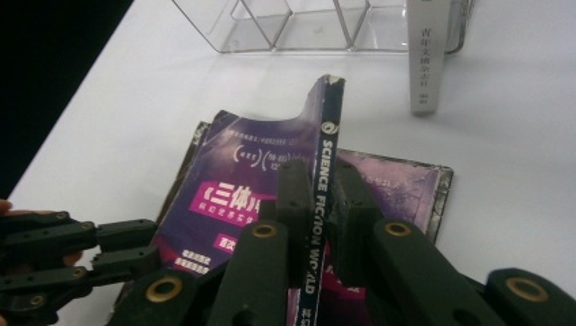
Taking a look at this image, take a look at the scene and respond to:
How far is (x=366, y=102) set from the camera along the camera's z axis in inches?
8.61

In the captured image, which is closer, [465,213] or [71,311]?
[465,213]

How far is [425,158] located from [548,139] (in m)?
0.062

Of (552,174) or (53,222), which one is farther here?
(53,222)

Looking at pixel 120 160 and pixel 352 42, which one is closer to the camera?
pixel 352 42

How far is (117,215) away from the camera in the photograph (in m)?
0.293

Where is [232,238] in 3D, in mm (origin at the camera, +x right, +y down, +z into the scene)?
(-36, 50, 196)

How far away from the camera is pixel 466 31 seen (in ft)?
0.674

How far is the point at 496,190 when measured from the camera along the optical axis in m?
0.161

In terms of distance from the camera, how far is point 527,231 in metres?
0.149

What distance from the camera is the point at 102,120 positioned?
1.258 ft

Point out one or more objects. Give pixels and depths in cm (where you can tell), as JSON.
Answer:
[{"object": "white book", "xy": [427, 55], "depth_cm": 14.8}, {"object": "clear acrylic organizer", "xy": [299, 26]}]

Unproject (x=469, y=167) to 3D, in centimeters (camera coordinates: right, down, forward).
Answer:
(10.6, 0.3, 17.2)

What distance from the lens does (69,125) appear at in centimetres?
41.8

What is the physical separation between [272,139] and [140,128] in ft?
0.660

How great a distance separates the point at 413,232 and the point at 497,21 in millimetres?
206

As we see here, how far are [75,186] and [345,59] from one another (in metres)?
0.338

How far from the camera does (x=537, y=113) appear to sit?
167 mm
